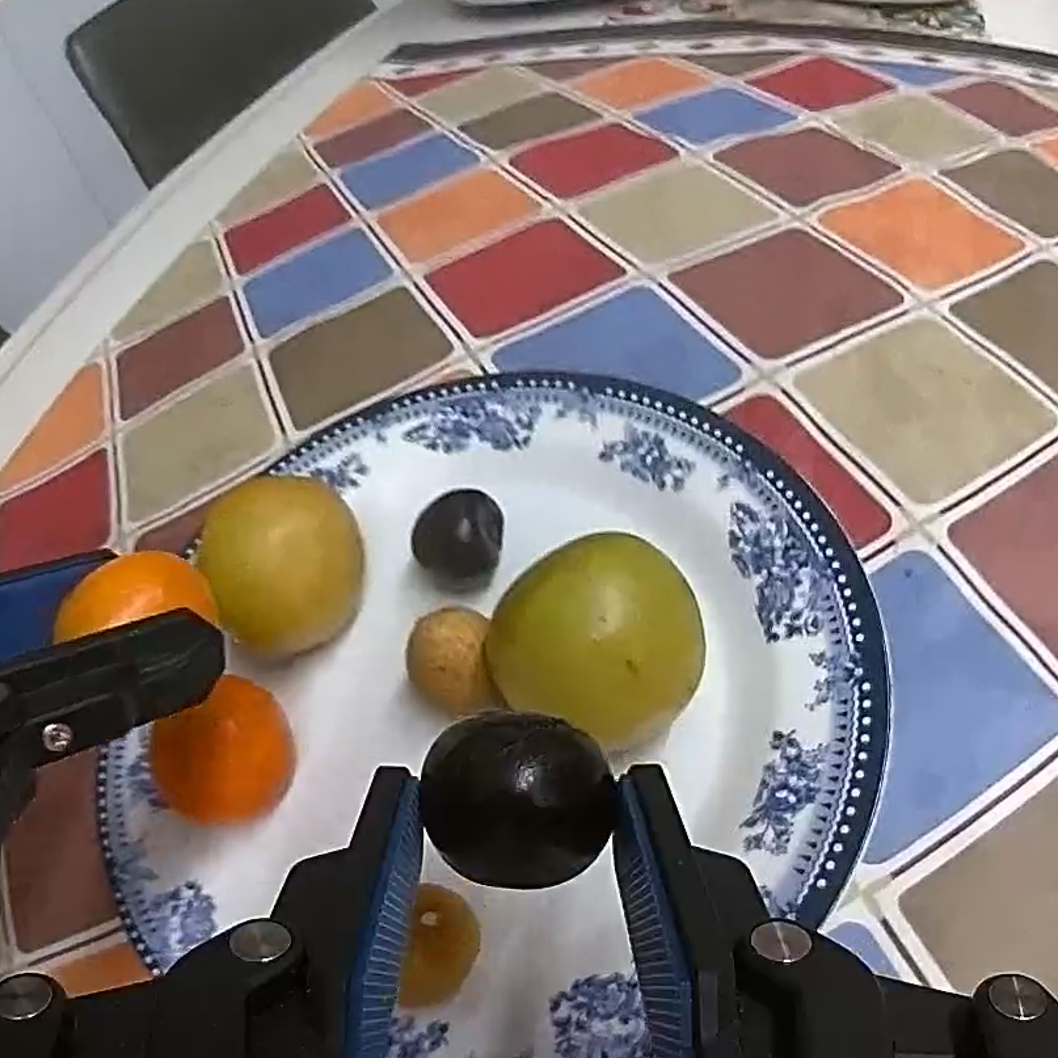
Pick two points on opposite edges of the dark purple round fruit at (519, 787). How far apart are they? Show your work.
True span ≈ 2.7 cm
Opposite edges: (519, 712), (519, 889)
Apparent span = 889 - 712 = 177 px
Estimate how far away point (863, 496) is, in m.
0.219
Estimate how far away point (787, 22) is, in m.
0.453
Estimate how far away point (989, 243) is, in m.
0.272
